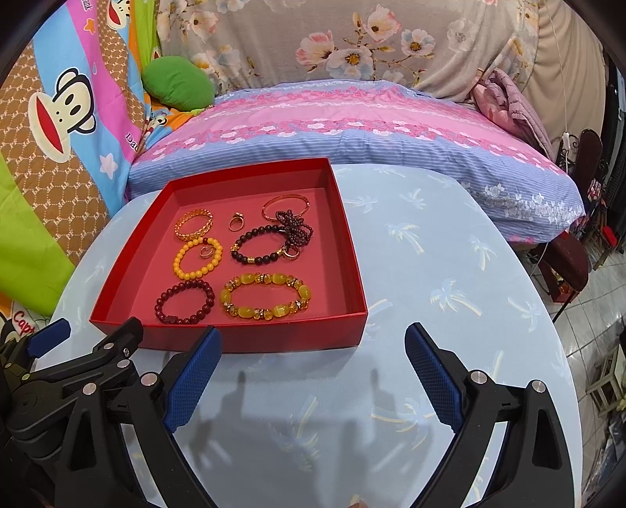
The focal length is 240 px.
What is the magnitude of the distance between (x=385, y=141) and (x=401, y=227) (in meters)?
0.228

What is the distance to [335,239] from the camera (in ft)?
0.855

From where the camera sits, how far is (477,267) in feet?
0.731

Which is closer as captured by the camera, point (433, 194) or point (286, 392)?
point (286, 392)

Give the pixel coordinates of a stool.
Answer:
(605, 385)

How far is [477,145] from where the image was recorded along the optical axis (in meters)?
0.426

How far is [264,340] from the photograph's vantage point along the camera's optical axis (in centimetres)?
16.0

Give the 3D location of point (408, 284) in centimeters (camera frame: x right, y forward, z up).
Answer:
(8.9, 21.6, -2.0)

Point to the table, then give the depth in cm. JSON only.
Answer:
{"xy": [430, 254], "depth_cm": 23.9}

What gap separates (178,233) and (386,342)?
0.881ft

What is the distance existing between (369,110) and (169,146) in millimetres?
545

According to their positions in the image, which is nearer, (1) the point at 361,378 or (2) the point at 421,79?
(1) the point at 361,378

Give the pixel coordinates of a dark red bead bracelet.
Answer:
(185, 301)

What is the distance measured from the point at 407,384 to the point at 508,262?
7.97 inches

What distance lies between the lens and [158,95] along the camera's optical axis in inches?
22.72

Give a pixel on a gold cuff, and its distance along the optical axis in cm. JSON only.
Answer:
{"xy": [194, 224], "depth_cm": 30.0}

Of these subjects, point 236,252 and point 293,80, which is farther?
point 293,80

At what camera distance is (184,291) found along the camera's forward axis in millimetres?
225

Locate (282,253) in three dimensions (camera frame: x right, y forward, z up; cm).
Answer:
(-3.3, 24.8, 1.0)

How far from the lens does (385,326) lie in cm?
19.0

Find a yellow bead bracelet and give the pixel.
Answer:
(266, 295)

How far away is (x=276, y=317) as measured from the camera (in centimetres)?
20.1

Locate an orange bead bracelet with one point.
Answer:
(196, 256)
